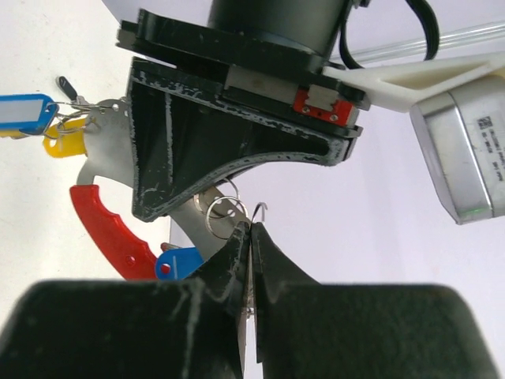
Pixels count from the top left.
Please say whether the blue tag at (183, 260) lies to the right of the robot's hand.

no

